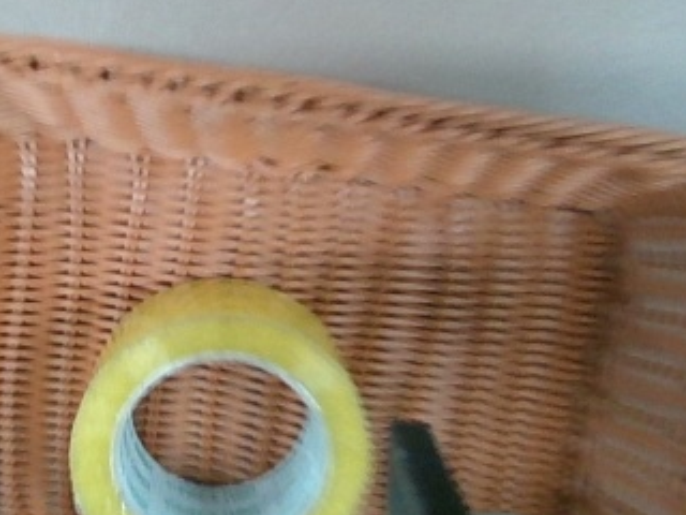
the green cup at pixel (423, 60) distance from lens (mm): Not in this picture.
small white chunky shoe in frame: Nope.
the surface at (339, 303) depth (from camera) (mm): 367
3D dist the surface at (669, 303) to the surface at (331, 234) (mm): 138
